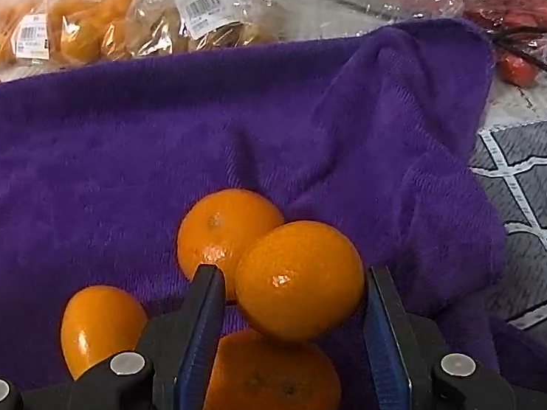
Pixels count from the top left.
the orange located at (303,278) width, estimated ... 32 mm.
